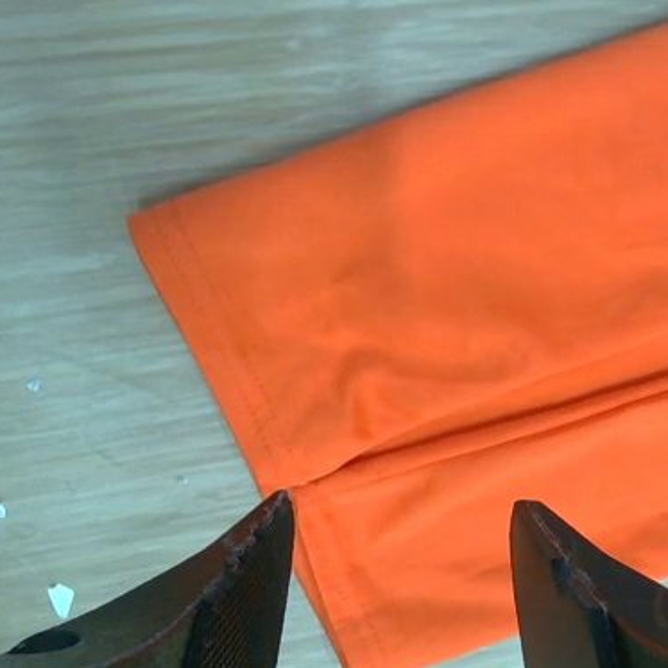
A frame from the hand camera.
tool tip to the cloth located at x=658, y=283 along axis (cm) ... 13.1
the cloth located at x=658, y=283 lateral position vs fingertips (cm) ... right by 9.5
